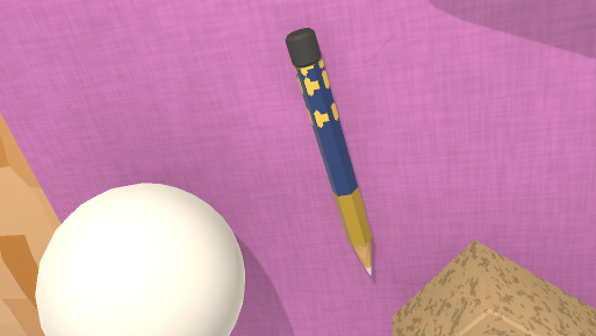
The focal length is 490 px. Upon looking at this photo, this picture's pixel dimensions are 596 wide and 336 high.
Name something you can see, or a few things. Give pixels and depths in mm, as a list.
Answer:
- ball (141, 280): 133 mm
- pencil (330, 138): 153 mm

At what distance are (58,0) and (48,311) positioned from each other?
95 millimetres

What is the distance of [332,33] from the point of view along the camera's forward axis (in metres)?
0.14

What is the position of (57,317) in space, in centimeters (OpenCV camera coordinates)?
(-6.7, 4.2, 13.5)

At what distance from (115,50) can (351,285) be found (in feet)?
0.40

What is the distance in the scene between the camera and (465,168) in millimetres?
160

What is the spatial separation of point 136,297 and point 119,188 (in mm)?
41

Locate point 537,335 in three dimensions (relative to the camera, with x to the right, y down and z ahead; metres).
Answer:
(0.072, 0.050, 0.148)

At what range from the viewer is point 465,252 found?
0.569 feet

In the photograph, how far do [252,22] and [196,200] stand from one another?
0.195ft

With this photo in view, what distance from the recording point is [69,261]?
0.14 meters

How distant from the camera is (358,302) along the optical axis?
199 mm

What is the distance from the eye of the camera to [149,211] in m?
0.14

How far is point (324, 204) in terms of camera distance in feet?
0.58

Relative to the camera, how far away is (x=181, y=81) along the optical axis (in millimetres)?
161
